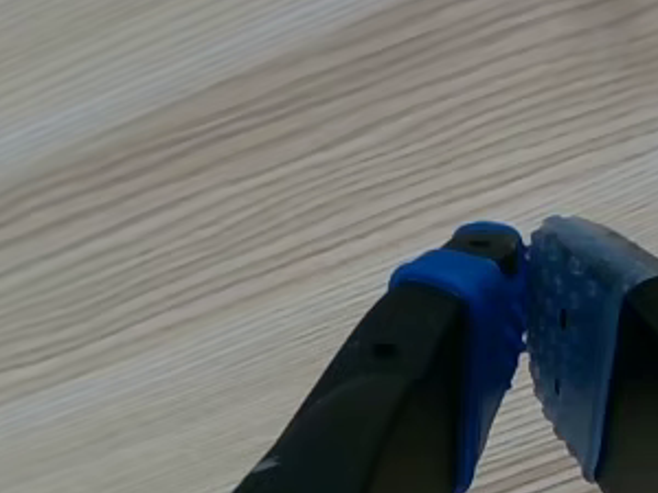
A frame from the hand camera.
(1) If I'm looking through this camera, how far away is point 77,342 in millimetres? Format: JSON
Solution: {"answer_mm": 285}
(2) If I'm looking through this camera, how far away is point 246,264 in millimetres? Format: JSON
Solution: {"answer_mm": 268}
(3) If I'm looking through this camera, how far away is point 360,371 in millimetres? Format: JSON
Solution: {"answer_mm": 89}
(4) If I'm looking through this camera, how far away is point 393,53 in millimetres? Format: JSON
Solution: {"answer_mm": 269}
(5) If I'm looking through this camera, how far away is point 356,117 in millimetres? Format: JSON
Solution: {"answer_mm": 268}
